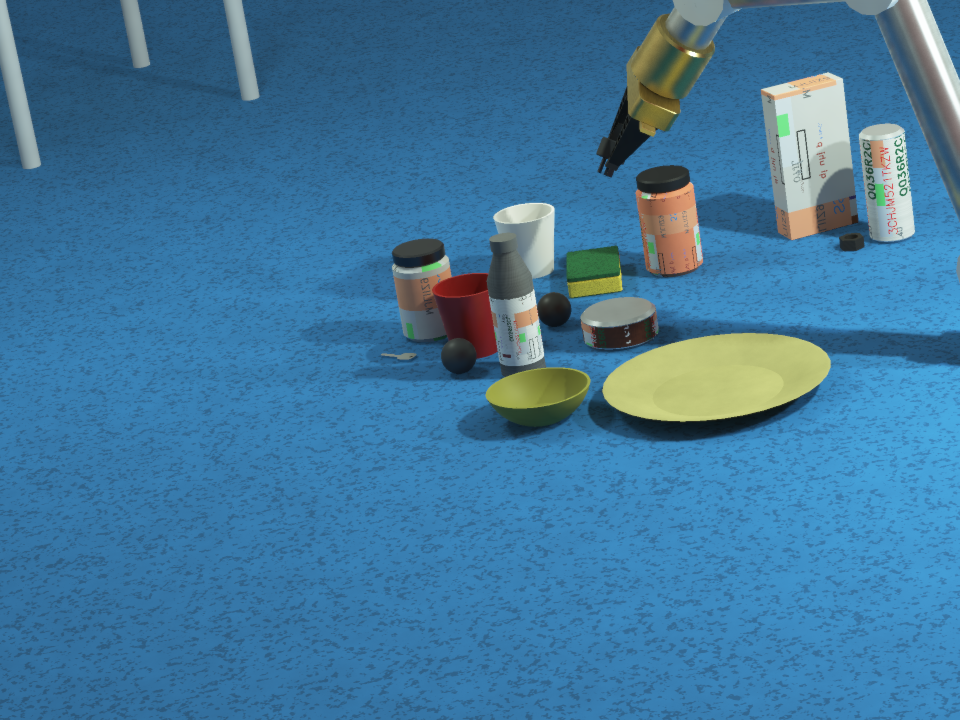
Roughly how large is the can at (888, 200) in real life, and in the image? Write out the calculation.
Physical size ≈ 14.0 cm
Opposite edges: (880, 124), (893, 242)
Size in the image = sqrt((893 - 880)^2 + (242 - 124)^2) = 119 px
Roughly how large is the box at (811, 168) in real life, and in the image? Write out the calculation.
Physical size ≈ 18.8 cm
Opposite edges: (801, 79), (819, 232)
Size in the image = sqrt((819 - 801)^2 + (232 - 79)^2) = 154 px
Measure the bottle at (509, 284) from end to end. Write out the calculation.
Physical size ≈ 15.5 cm
Opposite edges: (501, 233), (523, 370)
Size in the image = sqrt((523 - 501)^2 + (370 - 233)^2) = 139 px
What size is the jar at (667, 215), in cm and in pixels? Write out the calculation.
Physical size ≈ 13.0 cm
Opposite edges: (661, 166), (675, 275)
Size in the image = sqrt((675 - 661)^2 + (275 - 166)^2) = 110 px
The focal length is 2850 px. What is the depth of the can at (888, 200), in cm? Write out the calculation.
Depth = focal length * physical size / size in the image = 2850 * 14.0 / 119 = 335.3 cm
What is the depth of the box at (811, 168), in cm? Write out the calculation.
Depth = focal length * physical size / size in the image = 2850 * 18.8 / 154 = 347.9 cm
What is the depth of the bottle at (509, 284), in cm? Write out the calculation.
Depth = focal length * physical size / size in the image = 2850 * 15.5 / 139 = 317.8 cm
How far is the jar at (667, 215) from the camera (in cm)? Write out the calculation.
Depth = focal length * physical size / size in the image = 2850 * 13.0 / 110 = 336.8 cm
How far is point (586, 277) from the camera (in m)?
3.344
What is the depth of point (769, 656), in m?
2.433
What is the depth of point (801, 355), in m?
3.032
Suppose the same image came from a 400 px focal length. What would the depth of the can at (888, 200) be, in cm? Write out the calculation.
Depth = focal length * physical size / size in the image = 400 * 14.0 / 119 = 47.1 cm
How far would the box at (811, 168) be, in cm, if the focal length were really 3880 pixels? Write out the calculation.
Depth = focal length * physical size / size in the image = 3880 * 18.8 / 154 = 473.7 cm
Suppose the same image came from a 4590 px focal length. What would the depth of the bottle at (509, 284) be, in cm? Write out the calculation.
Depth = focal length * physical size / size in the image = 4590 * 15.5 / 139 = 511.8 cm
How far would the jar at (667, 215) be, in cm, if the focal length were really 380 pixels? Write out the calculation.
Depth = focal length * physical size / size in the image = 380 * 13.0 / 110 = 44.9 cm
